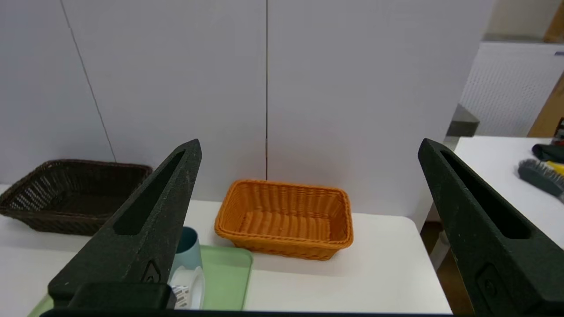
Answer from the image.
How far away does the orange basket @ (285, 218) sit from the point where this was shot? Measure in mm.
738 mm

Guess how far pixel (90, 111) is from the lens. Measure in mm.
670 mm

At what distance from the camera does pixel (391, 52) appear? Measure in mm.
539 mm

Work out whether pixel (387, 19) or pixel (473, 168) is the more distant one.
pixel (473, 168)

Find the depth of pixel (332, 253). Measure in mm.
605 mm

